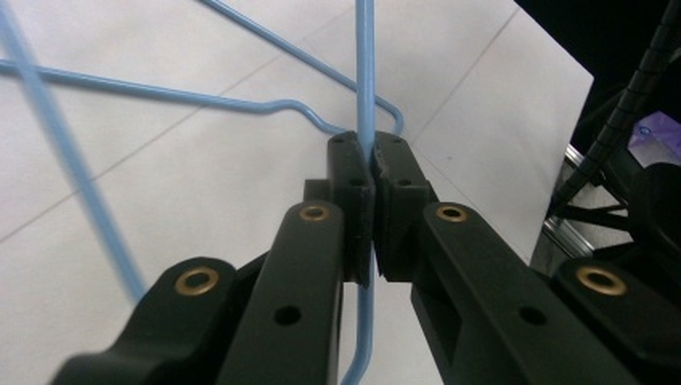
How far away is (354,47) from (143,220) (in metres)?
0.17

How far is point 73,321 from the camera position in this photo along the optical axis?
115 millimetres

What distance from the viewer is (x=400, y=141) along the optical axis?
0.372 ft

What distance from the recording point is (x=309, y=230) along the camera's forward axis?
75mm

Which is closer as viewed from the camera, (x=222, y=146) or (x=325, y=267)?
(x=325, y=267)

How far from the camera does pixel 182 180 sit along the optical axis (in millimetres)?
148

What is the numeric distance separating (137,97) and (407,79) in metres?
0.16

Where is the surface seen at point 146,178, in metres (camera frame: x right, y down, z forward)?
(-0.078, -0.005, 0.142)

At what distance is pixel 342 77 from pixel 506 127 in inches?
5.47

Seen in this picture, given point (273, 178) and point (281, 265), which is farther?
point (273, 178)

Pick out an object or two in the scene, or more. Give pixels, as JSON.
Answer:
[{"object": "hanger", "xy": [367, 97]}]

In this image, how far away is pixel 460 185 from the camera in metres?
0.22

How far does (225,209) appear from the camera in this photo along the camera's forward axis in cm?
15.1

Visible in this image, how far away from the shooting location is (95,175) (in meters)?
0.13

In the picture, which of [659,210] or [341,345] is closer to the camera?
[341,345]

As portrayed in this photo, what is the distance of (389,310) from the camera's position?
0.546 ft

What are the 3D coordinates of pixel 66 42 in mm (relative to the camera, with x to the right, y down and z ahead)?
(-117, -64, 149)
